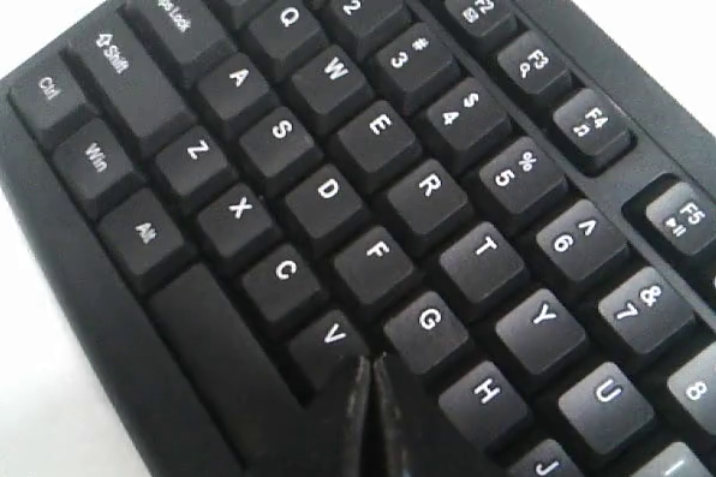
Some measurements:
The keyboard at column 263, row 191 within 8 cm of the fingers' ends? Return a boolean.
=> True
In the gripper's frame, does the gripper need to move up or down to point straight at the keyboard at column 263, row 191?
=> Up
